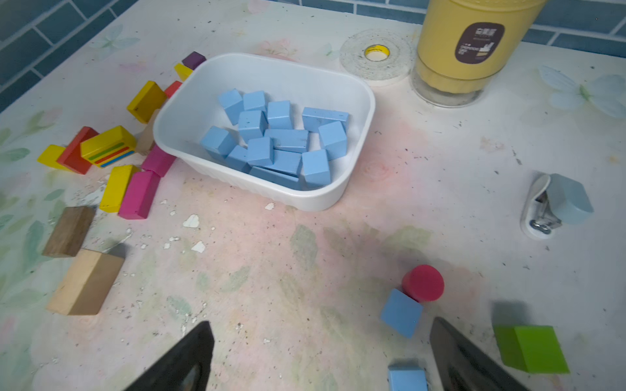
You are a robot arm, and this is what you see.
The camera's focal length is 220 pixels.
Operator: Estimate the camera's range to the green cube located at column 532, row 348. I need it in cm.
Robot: roughly 17.6 centimetres
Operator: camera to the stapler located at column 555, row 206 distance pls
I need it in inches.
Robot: roughly 8.2 inches
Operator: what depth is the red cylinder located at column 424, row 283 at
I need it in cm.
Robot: roughly 20.0 centimetres
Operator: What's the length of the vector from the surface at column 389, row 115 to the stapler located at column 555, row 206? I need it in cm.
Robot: roughly 20.6 centimetres
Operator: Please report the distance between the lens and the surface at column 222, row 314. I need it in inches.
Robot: roughly 9.1 inches
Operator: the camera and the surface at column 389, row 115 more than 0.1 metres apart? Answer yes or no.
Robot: yes
